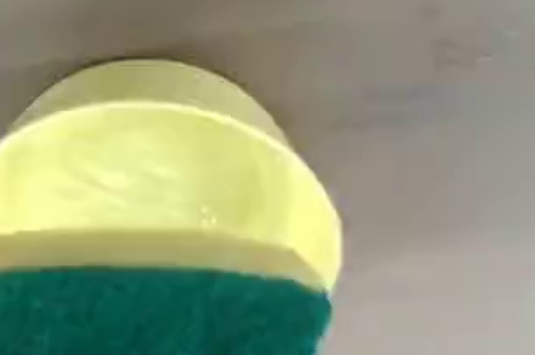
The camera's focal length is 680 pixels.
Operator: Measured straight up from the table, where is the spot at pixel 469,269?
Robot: ~0mm.
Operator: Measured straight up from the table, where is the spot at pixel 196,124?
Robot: ~45mm.
